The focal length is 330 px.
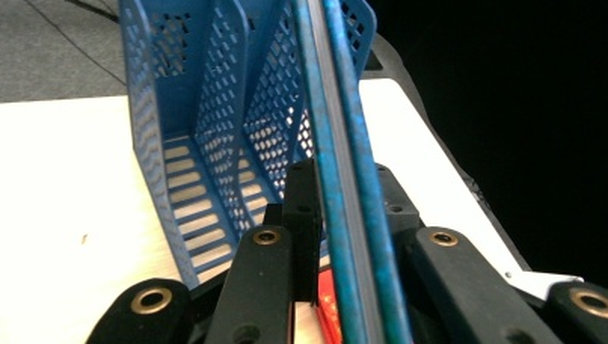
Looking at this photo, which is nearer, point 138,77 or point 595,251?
point 138,77

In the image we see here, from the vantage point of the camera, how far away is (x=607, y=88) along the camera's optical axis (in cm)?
94.4

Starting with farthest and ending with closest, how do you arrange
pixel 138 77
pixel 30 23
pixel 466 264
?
pixel 30 23 → pixel 138 77 → pixel 466 264

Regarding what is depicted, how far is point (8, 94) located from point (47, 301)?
105.9 centimetres

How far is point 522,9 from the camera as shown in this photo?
1142 millimetres

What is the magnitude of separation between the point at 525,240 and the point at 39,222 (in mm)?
1432

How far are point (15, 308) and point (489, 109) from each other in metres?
1.459

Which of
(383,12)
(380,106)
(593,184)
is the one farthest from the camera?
(383,12)

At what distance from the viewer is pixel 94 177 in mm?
440

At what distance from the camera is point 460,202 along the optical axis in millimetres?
667

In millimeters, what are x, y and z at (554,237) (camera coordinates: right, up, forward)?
(872, -229, 1119)

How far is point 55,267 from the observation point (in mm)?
374

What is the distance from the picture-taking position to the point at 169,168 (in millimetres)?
482

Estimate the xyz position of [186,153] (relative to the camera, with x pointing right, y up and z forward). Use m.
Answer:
(-0.180, 0.029, 0.504)

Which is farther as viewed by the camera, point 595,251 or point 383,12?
point 383,12

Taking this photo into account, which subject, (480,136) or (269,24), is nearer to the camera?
(269,24)

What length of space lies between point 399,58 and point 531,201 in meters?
0.981

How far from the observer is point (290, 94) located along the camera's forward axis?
406mm

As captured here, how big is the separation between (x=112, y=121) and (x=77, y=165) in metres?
0.084

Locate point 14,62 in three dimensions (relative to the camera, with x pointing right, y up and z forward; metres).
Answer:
(-0.991, 0.374, 1.128)

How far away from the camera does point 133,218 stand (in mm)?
431

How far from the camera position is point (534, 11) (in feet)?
3.641

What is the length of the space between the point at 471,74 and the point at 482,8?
25.3cm
